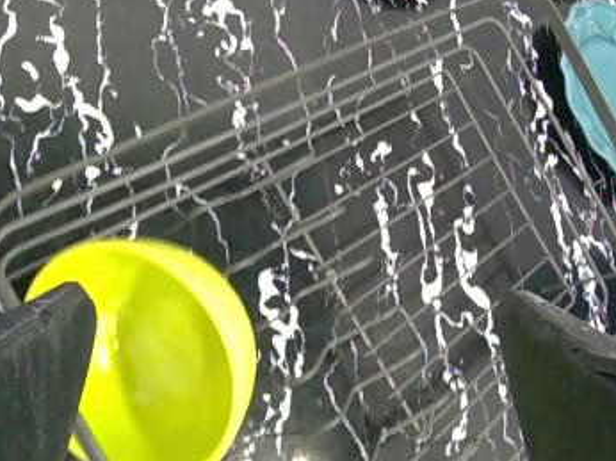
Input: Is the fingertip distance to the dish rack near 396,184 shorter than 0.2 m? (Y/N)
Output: N
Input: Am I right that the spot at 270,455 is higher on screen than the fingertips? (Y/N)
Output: N.
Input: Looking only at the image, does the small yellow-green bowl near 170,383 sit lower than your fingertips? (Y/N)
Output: Y.
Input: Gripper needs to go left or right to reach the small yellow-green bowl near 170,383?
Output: From what I can see, left.
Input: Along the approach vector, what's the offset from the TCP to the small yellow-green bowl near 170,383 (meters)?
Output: Approx. 0.061 m.
